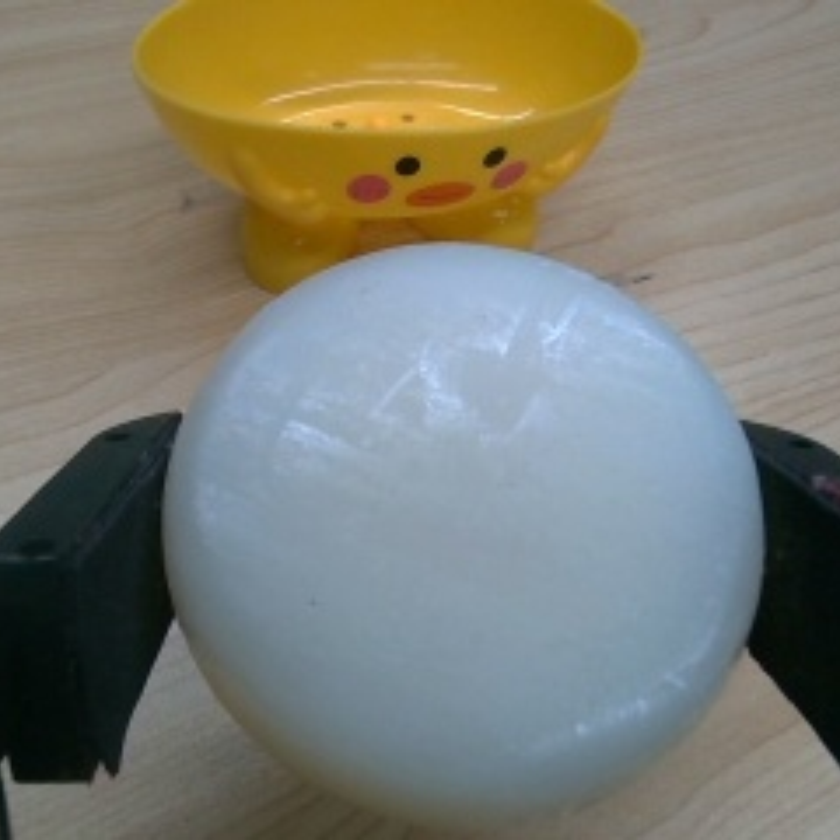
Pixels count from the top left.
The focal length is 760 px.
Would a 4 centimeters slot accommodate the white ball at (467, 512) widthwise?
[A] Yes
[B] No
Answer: B
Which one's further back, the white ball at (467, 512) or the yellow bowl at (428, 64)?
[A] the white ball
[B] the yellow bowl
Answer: B
